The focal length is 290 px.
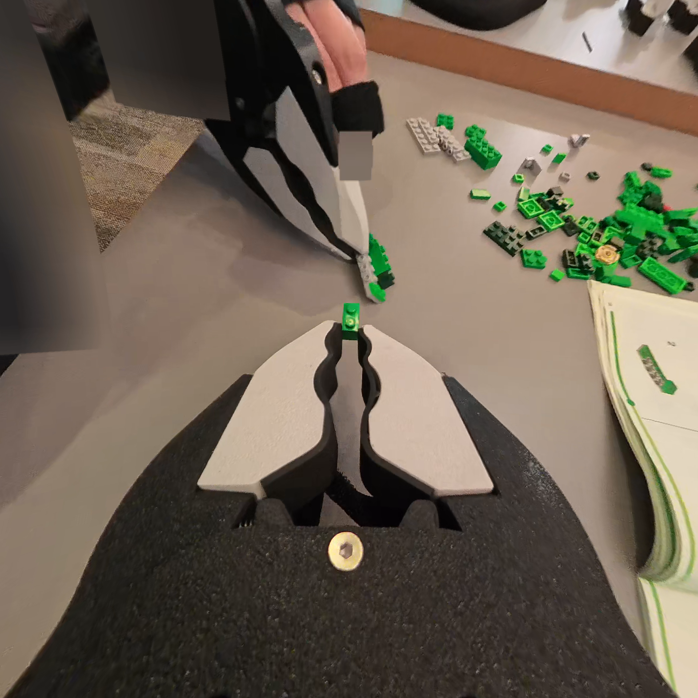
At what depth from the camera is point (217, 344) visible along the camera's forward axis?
0.185 m

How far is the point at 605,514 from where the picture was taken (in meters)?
0.164

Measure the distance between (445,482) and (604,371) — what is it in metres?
0.203

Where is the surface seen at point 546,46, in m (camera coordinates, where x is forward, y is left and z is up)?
(0.309, -0.208, 0.319)

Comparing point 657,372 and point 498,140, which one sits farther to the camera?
point 498,140

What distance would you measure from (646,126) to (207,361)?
0.502m

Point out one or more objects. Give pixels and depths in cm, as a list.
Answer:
- small green brick [350, 323]: 13.5 cm
- grey table [226, 302]: 19.7 cm
- open instruction booklet [661, 434]: 17.1 cm

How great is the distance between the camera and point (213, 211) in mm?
226

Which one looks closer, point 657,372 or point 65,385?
point 65,385

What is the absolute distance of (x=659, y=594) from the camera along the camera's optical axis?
14.8 cm

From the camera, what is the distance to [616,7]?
0.365 meters

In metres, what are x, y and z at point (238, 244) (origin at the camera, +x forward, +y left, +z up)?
(0.216, 0.081, 0.077)

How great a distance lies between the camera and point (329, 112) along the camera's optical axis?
144 millimetres

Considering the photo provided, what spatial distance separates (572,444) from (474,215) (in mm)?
187

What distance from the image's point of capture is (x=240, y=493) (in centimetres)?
6.2

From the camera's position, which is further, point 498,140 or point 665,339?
point 498,140

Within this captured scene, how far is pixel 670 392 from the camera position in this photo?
0.193m

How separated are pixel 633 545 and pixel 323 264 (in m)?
0.249
